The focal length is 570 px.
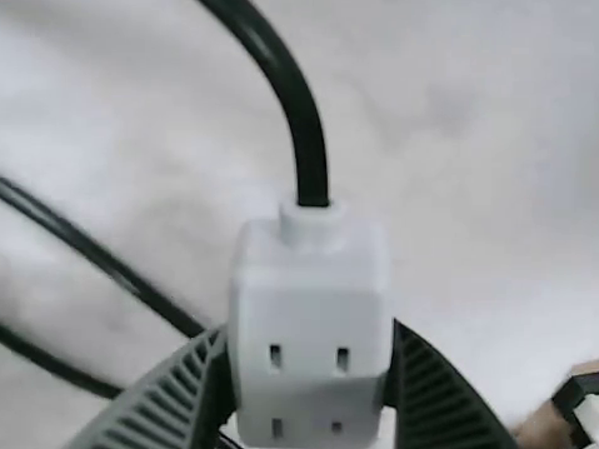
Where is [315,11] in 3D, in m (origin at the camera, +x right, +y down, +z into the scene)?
(0.003, -0.045, 0.122)

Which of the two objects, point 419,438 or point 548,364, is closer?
point 419,438

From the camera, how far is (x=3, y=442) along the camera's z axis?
7.10 inches

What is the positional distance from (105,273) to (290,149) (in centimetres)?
5.9

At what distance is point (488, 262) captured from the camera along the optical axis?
6.94 inches

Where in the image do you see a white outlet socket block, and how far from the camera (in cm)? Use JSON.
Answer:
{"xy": [309, 314], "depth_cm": 10.2}

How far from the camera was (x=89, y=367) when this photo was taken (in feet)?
0.551

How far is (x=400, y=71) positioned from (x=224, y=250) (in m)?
0.064

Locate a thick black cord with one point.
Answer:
(291, 100)

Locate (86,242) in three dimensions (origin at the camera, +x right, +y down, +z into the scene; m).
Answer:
(-0.054, 0.004, 0.142)

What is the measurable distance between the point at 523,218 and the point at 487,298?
31mm

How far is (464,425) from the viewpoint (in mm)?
93

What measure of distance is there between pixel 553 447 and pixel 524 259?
0.099 metres

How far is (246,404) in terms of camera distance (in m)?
0.111

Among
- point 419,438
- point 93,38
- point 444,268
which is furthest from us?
point 444,268

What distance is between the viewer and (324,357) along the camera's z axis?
0.105 meters

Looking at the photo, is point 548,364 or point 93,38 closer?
point 93,38

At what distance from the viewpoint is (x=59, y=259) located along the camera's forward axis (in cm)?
14.4

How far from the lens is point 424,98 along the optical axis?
0.458 ft
